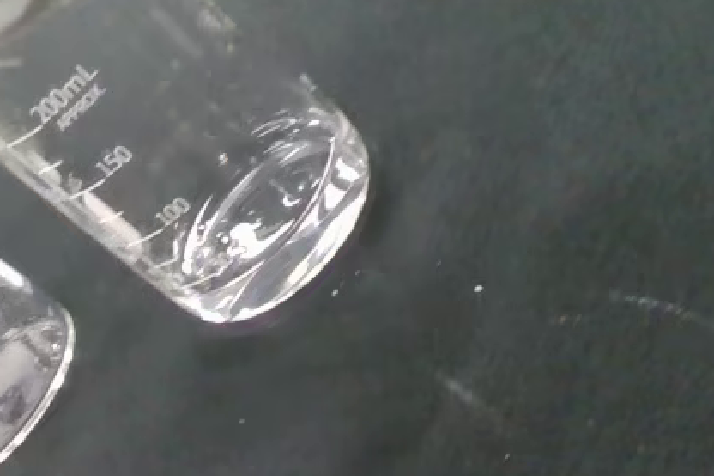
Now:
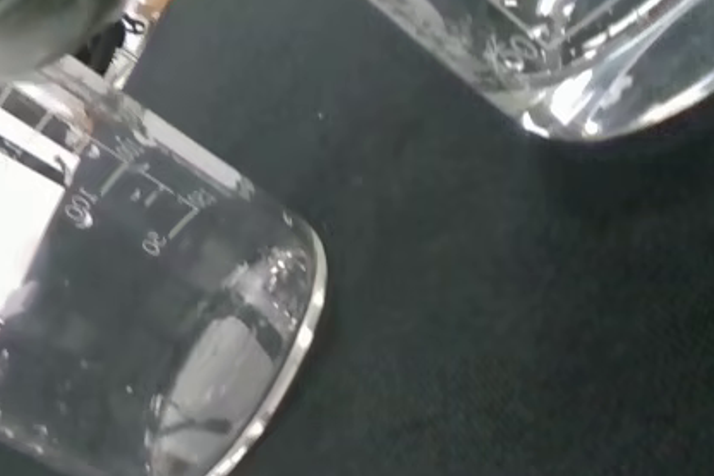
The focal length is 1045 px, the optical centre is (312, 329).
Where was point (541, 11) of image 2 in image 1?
[181, 262]
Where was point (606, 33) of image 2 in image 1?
[213, 275]
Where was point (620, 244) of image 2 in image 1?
[211, 378]
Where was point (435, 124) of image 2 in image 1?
hidden
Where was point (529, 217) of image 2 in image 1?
[181, 346]
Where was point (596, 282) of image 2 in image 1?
[198, 395]
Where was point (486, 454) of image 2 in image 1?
out of view
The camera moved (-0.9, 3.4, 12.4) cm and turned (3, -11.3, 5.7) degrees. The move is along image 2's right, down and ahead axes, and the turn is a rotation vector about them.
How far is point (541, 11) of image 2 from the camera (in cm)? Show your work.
Match in image 1: (181, 262)
Lens distortion: small
Corrected for the turn = (181, 262) rotated by (-3, 11.3, -5.7) degrees = (384, 320)
Disparity in y = 320 - 11 = 309 px
Pixels from centre = 320 - 329 = -9 px
Depth = (focal length · move down - pixels from centre · move ahead) / disparity = (1045 · 3.4 - (-9) · 12.4) / 309 = (3553 - (-111.6)) / 309 = 3664.6 / 309 = 11.9 cm
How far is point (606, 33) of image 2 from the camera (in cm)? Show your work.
Match in image 1: (213, 275)
Lens distortion: small
Corrected for the turn = (213, 275) rotated by (-3, 11.3, -5.7) degrees = (417, 330)
Disparity in y = 330 - 33 = 297 px
Pixels from centre = 330 - 329 = 1 px
Depth = (focal length · move down - pixels from centre · move ahead) / disparity = (1045 · 3.4 - 1 · 12.4) / 297 = (3553 - 12.4) / 297 = 3540.6 / 297 = 11.9 cm
